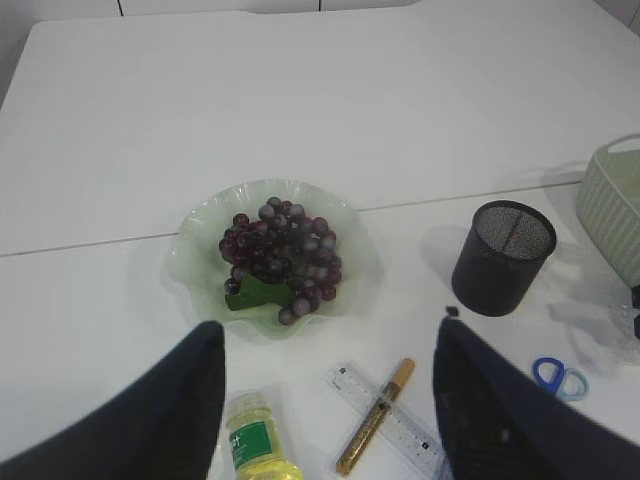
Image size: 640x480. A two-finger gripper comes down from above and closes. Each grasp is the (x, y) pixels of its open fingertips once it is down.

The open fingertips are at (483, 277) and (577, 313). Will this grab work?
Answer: No

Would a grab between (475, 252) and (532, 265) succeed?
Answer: No

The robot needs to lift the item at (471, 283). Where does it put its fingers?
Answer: [[465, 228], [548, 265]]

